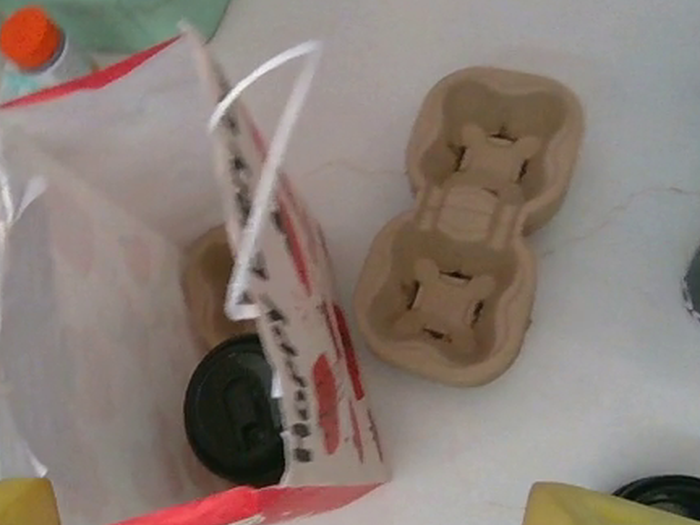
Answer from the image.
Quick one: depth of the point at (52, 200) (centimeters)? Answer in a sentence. The camera is separated from the point at (52, 200) by 32.7 centimeters.
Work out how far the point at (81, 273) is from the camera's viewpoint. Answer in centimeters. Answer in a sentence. Measured from the camera, the point at (81, 273) is 34.8 centimeters away.
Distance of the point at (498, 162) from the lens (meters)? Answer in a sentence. The z-distance from the camera to the point at (498, 162) is 0.471 meters.
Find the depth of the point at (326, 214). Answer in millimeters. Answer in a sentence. Looking through the camera, the point at (326, 214) is about 528 millimeters away.
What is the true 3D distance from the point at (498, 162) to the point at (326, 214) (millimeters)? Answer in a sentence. The distance of the point at (498, 162) from the point at (326, 214) is about 141 millimeters.
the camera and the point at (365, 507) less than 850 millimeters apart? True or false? true
